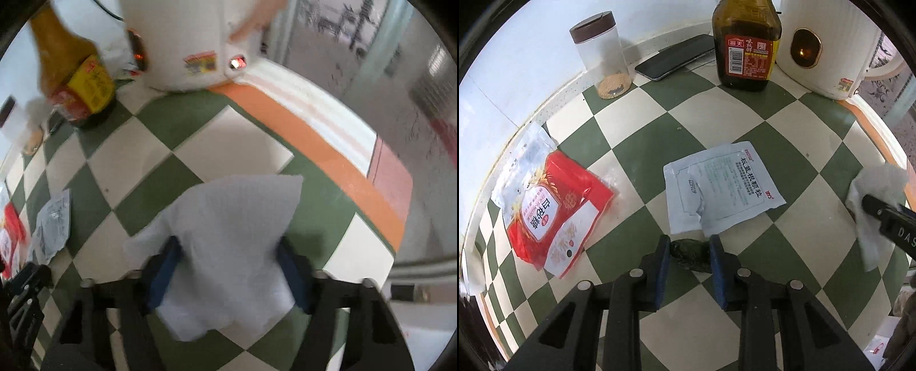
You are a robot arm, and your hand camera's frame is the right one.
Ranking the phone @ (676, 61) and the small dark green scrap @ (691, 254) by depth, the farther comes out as the phone.
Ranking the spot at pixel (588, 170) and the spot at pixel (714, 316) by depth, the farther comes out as the spot at pixel (588, 170).
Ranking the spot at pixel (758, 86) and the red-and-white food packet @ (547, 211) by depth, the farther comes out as the spot at pixel (758, 86).
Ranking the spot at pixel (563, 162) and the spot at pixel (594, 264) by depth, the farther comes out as the spot at pixel (563, 162).
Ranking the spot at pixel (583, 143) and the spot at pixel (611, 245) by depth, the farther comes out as the spot at pixel (583, 143).
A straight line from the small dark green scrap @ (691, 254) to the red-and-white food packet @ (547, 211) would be 0.161 m long.
